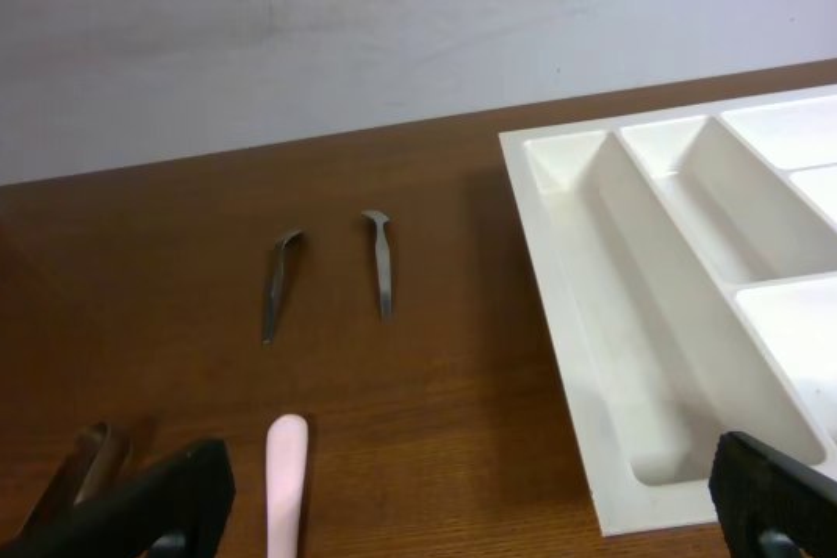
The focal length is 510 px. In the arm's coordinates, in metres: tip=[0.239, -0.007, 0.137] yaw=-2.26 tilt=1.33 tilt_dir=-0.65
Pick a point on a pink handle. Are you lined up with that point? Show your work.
Pink handle: at (288, 430)
Going straight down, the gripper lands: below the picture
Gap right in the picture ≈ -0.118 m
Gap up in the picture ≈ 0.106 m
Picture right, in the arm's axes = (cos(yaw), sin(yaw)) = (cos(-2.26), sin(-2.26)) = (-0.636, -0.772)
Picture up, in the arm's axes = (-sin(yaw), cos(yaw)) = (0.772, -0.636)
Move = gap right · picture right + gap up · picture up = -0.118 · (-0.636, -0.772) + 0.106 · (0.772, -0.636) = (0.157, 0.024) m
New position = tip + move = (0.239, -0.007) + (0.157, 0.024) = (0.396, 0.017) m
Length of the move = √(0.157² + 0.024²) = 0.159 m
Lined up (within 0.02 m)? 0.159 ≥ 0.02, so no
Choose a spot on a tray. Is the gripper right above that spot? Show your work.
Tray: at (750, 224)
Going straight down, the gripper lands: below the picture
Gap right in the picture ≈ 0.178 m
Gap up in the picture ≈ 0.249 m
Picture right, in the arm's axes = (cos(yaw), sin(yaw)) = (cos(-2.26), sin(-2.26)) = (-0.636, -0.772)
Picture up, in the arm's axes = (-sin(yaw), cos(yaw)) = (0.772, -0.636)
Move = gap right · picture right + gap up · picture up = 0.178 · (-0.636, -0.772) + 0.249 · (0.772, -0.636) = (0.079, -0.296) m
New position = tip + move = (0.239, -0.007) + (0.079, -0.296) = (0.318, -0.303) m
Length of the move = √(0.079² + (-0.296)²) = 0.306 m
Lined up (within 0.02 m)? 0.306 ≥ 0.02, so no
